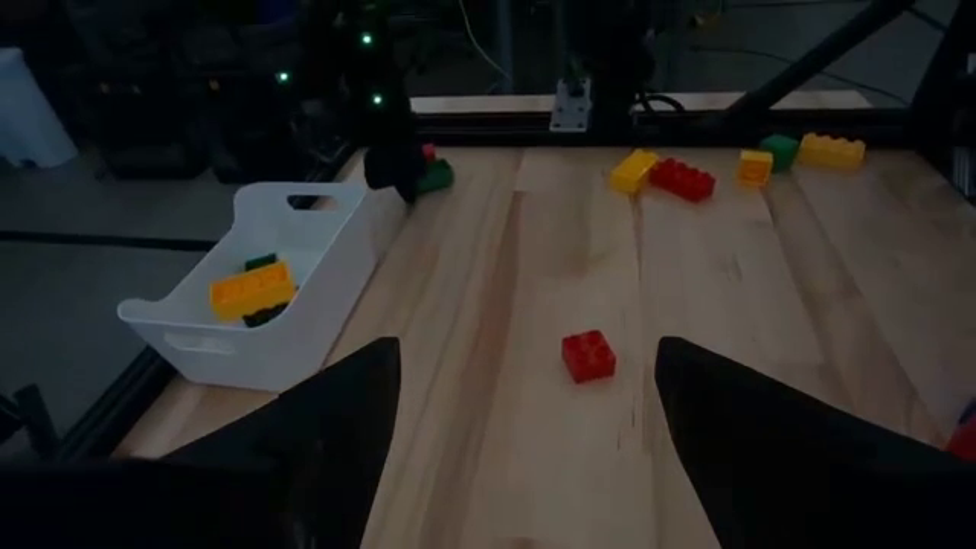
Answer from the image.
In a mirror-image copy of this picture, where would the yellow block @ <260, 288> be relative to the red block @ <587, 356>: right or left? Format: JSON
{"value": "right"}

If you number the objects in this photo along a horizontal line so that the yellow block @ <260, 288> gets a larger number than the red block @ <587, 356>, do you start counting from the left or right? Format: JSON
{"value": "right"}

